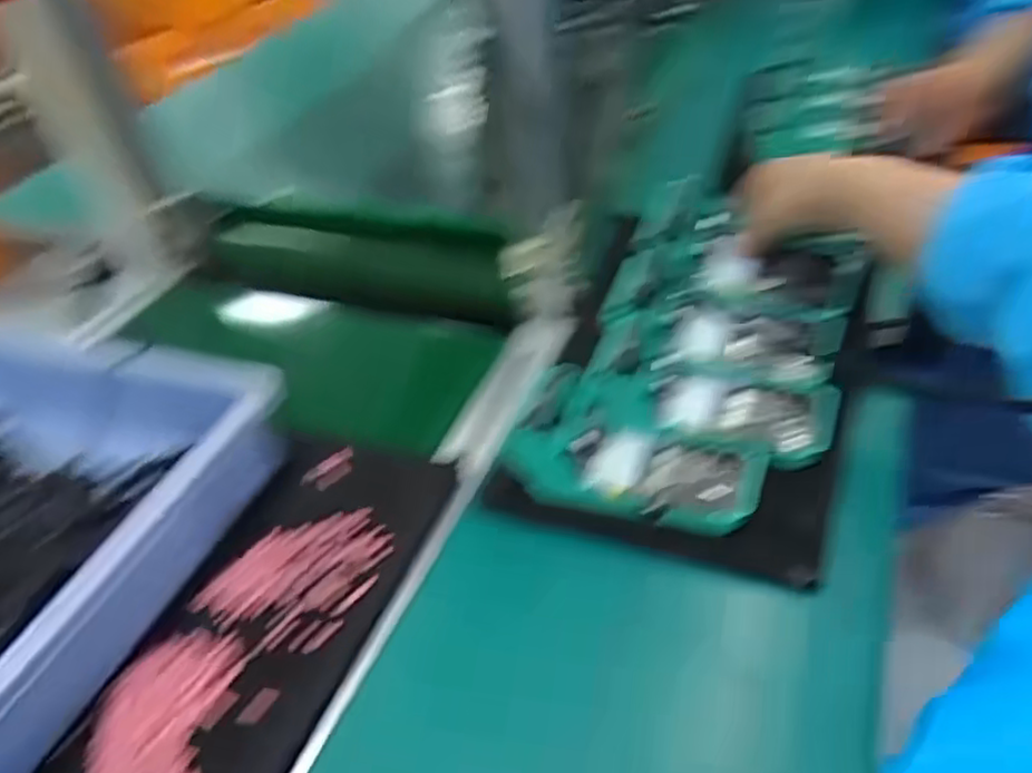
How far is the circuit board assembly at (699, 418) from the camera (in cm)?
58.6
